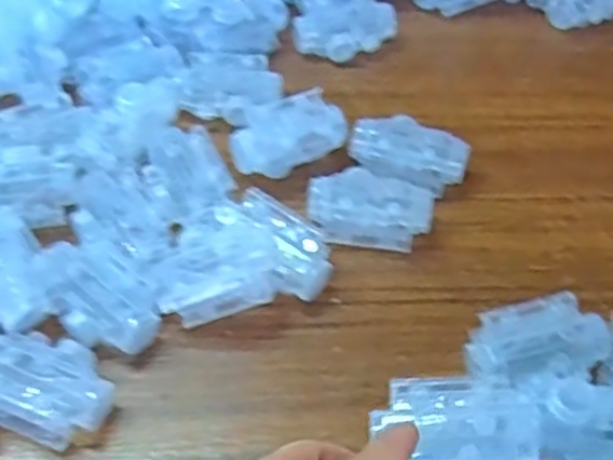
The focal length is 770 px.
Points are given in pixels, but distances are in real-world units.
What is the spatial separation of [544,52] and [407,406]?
340 millimetres

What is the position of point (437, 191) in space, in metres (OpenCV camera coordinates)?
(0.079, -0.023, 0.467)

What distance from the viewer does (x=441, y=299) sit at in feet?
1.41

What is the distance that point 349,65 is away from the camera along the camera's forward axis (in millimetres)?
546

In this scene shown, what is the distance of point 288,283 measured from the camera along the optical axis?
413 millimetres

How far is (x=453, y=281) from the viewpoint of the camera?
1.433 ft

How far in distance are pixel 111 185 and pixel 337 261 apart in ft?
0.45

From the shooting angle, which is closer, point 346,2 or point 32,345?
point 32,345

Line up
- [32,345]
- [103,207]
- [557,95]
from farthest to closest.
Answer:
[557,95]
[103,207]
[32,345]

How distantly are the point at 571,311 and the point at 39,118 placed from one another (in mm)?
322

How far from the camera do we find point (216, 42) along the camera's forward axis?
0.52 meters

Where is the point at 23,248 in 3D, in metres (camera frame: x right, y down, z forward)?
(-0.143, 0.010, 0.386)

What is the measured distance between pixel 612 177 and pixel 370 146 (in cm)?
16.0

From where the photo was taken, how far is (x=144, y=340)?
1.281 feet

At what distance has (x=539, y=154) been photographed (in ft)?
1.64

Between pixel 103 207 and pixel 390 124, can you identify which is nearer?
pixel 103 207

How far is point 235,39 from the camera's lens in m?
0.53

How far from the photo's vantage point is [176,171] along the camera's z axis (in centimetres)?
44.5

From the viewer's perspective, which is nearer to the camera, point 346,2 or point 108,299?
point 108,299

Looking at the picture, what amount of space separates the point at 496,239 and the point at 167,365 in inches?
7.97

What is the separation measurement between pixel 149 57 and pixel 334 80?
0.415 feet

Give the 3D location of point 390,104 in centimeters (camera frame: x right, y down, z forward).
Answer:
(5.7, -8.5, 52.5)

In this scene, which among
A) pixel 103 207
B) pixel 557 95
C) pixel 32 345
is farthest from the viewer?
pixel 557 95
